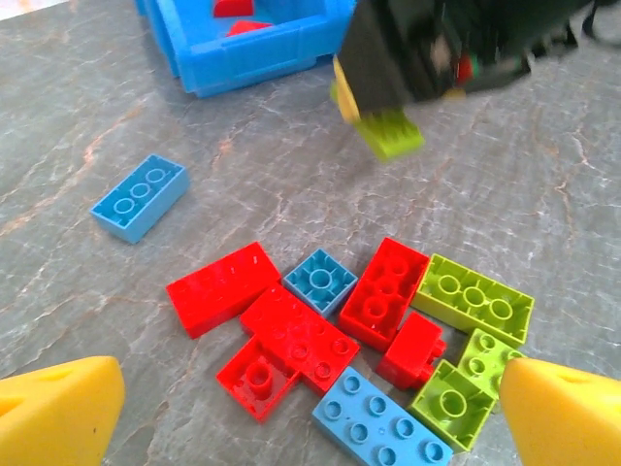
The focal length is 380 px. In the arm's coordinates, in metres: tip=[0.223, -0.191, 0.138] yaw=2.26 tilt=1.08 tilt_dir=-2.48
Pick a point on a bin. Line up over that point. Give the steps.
Bin: at (254, 50)
Where the gripper would land: (300, 447)
Offset right in the image: about -0.045 m
Offset up in the image: about 0.298 m
Image right, in the arm's axes = (cos(yaw), sin(yaw)) = (cos(2.26), sin(2.26)) = (-0.636, 0.772)
Image up, in the arm's axes = (-sin(yaw), cos(yaw)) = (-0.772, -0.636)
Move = offset right * image right + offset up * image up = -0.045 * (-0.636, 0.772) + 0.298 * (-0.772, -0.636) = (-0.201, -0.224) m
Target = tip + move = (0.223, -0.191) + (-0.201, -0.224) = (0.022, -0.415) m
Distance to move = sqrt((-0.201)^2 + (-0.224)^2) = 0.301 m
Lined up before moving (within 0.02 m)? 0.301 >= 0.02, so no
